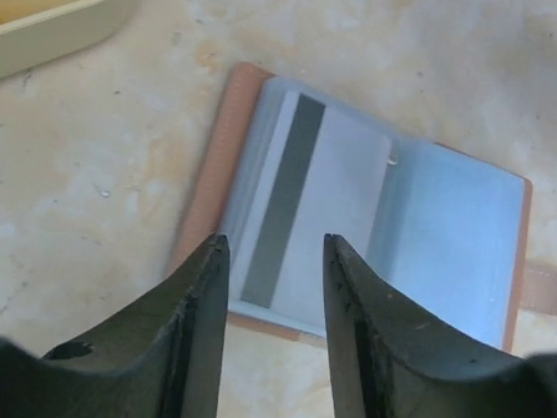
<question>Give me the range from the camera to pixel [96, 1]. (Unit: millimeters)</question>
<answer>170 millimetres</answer>
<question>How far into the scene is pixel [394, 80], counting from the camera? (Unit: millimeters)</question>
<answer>254 millimetres</answer>
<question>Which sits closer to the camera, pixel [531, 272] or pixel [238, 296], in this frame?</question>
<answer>Pixel [238, 296]</answer>
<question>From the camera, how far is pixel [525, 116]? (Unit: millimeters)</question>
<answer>277 millimetres</answer>
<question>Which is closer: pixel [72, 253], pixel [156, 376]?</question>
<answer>Pixel [156, 376]</answer>
